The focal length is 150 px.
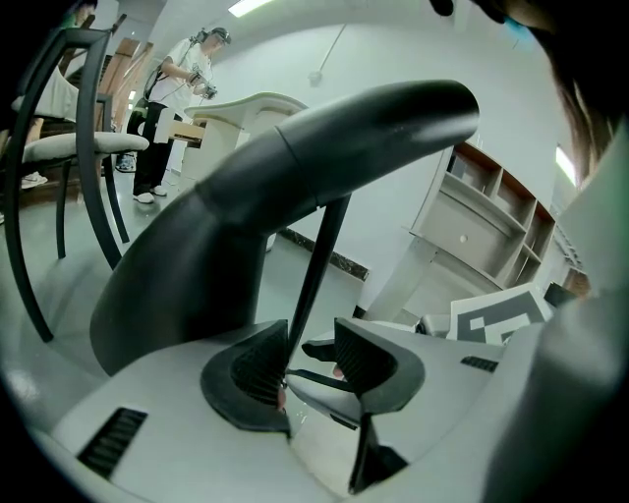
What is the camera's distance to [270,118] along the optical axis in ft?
1.683

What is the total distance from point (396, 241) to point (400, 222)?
0.113 meters

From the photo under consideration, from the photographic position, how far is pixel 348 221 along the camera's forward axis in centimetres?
92.7

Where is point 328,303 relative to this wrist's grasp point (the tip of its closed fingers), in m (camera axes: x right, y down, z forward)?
(0.061, 0.198, 0.553)

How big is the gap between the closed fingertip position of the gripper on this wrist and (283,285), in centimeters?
57.1

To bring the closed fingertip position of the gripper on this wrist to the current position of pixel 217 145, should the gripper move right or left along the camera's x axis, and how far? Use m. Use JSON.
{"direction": "left", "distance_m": 0.676}

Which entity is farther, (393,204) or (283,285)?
(393,204)

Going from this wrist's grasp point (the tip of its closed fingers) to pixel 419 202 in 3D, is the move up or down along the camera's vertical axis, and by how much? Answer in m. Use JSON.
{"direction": "up", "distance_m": 0.315}

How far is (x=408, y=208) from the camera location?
0.755 metres

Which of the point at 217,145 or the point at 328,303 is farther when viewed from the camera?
the point at 217,145

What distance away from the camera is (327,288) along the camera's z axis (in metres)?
0.762

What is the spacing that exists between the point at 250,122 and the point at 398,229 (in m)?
1.161

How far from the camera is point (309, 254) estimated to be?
1.031 metres

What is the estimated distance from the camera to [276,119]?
0.514 metres

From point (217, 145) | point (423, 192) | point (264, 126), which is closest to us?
point (264, 126)

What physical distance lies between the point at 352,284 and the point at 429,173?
2.625 feet

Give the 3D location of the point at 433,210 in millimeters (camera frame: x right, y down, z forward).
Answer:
(668, -213, 683)

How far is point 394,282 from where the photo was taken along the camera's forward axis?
2.270 feet

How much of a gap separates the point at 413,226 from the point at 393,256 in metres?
0.215

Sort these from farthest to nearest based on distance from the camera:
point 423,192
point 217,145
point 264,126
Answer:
point 217,145, point 423,192, point 264,126

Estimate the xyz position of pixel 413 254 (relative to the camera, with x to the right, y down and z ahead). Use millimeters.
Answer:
(444, 27, 592)

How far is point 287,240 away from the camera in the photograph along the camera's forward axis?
1.113 metres

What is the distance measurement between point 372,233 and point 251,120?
1.044 meters

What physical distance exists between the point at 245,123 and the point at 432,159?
1.201 meters

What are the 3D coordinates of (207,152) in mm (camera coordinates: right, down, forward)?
(-729, -663, 788)

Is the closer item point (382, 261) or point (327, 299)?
point (327, 299)

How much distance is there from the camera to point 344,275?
94.8 cm
